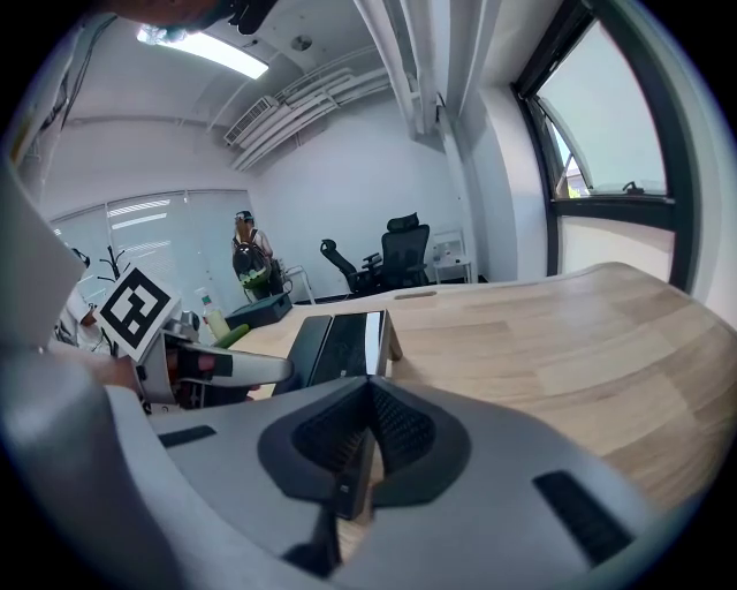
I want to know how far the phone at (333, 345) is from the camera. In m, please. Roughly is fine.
0.2 m
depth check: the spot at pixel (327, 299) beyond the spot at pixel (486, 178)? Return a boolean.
True
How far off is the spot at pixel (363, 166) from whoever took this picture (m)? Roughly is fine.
2.0 m
